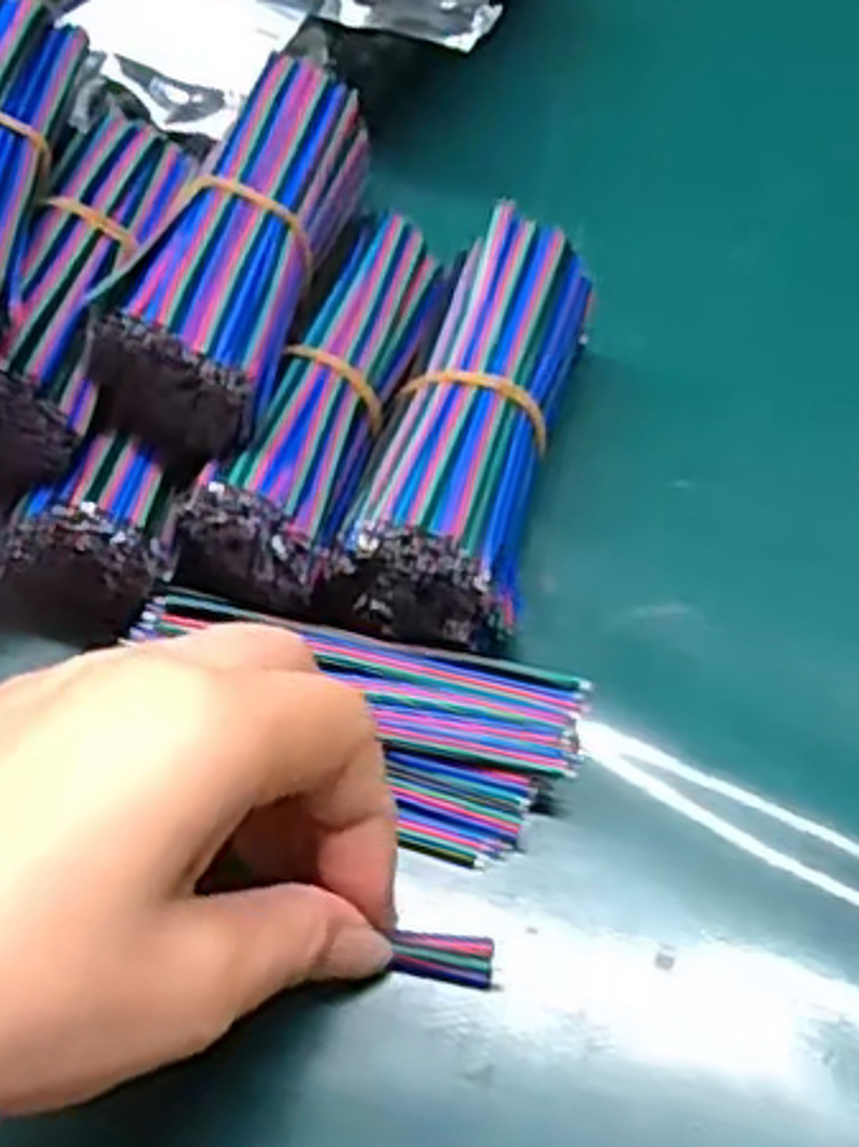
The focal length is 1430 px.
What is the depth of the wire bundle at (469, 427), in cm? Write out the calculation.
Edge pixels: (559, 229), (383, 637)
Real size ≈ 10.7 cm
Size in pixels = sqrt((559 - 383)^2 + (637 - 229)^2) = 444 px
Distance from the camera = focal length * real size / size in pixels = 1430 * 10.7 / 444 = 34.5 cm
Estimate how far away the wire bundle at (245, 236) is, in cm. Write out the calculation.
Edge pixels: (320, 66), (137, 438)
Real size ≈ 9.8 cm
Size in pixels = sqrt((320 - 137)^2 + (438 - 66)^2) = 415 px
Distance from the camera = focal length * real size / size in pixels = 1430 * 9.8 / 415 = 33.8 cm
